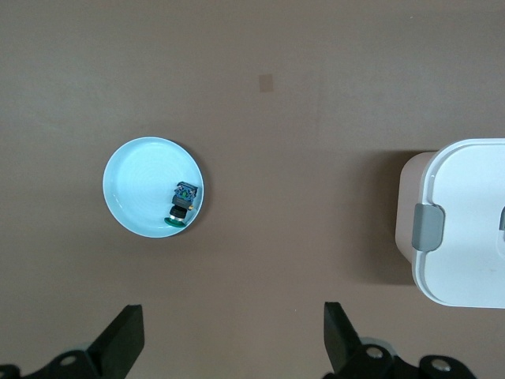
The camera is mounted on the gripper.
Tell me the sideways offset of the box @ (466,230) relative to the end effector. Measure in cm.
29.4 right
Tell me the along-axis distance from the gripper's tips to the box @ (466,230). Measure in cm. Leave out the unit.
24.4
